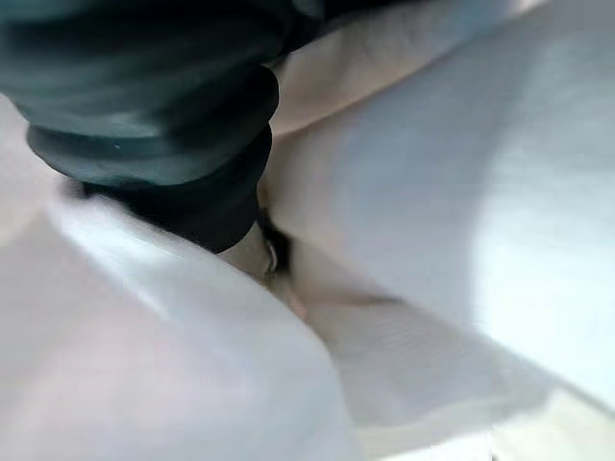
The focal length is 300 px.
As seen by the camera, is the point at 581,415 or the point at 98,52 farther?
the point at 581,415

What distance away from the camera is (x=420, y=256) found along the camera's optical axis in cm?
7.4

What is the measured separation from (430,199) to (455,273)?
0.060ft

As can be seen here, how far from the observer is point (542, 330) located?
0.07m

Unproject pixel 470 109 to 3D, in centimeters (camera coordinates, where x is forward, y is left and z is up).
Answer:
(6.3, -3.7, 2.8)

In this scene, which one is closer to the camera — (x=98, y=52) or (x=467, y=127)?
(x=98, y=52)

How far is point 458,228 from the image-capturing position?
68mm

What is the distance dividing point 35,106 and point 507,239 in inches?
3.54

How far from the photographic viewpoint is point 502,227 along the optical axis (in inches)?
2.53

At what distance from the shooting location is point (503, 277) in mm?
67

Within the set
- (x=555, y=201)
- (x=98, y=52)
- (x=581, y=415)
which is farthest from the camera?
(x=581, y=415)

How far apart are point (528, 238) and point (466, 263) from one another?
0.49 inches

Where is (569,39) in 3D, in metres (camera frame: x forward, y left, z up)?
(0.052, -0.049, 0.036)

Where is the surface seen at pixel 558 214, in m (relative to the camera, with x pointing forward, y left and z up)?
(0.059, -0.052, 0.006)

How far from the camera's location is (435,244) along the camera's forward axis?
0.234 feet

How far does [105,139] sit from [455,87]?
69 millimetres

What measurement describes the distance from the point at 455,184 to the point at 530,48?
1.07 inches

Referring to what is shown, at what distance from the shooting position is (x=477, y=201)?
0.215 ft

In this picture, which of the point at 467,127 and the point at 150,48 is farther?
the point at 467,127

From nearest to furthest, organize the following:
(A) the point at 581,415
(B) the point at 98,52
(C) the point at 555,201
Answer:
(B) the point at 98,52
(C) the point at 555,201
(A) the point at 581,415

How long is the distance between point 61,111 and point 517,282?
0.301ft

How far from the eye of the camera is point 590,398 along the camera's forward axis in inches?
2.82

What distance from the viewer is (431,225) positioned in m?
0.07
